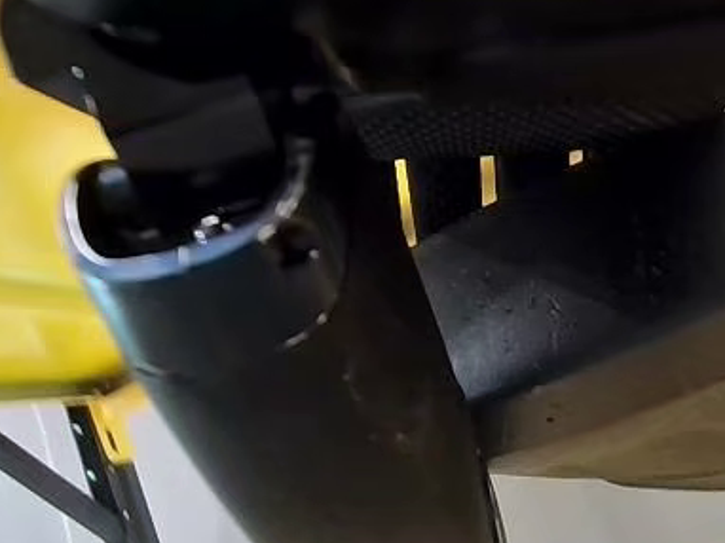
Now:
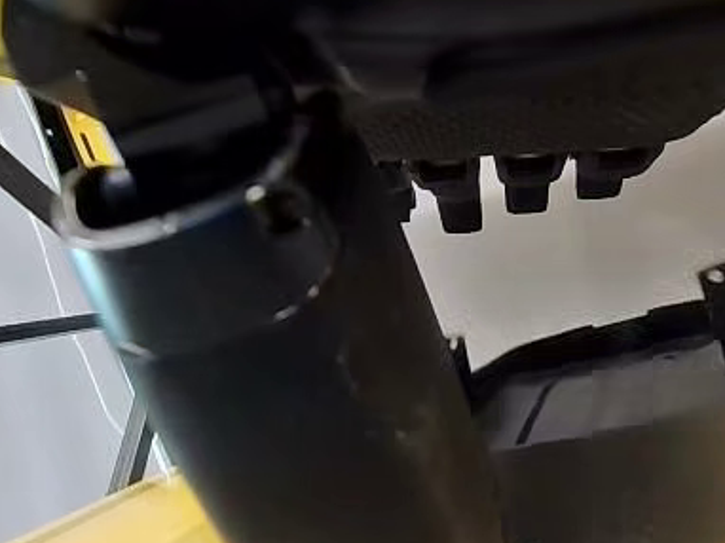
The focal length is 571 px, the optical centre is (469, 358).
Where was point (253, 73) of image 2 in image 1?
on the gripper
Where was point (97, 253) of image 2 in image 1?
on the gripper
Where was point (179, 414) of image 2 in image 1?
on the gripper
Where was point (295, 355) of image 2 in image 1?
on the gripper
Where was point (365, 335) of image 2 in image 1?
on the gripper
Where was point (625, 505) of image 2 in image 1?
out of view
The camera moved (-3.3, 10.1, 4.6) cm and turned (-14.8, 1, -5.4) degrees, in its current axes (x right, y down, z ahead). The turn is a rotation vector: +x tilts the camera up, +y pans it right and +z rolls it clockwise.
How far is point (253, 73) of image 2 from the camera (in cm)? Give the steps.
Same point in image 1: it moves with the camera, so can't triangulate
Depth: about 5.6 cm
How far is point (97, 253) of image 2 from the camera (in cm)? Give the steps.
Same point in image 1: it moves with the camera, so can't triangulate
Depth: about 5.5 cm
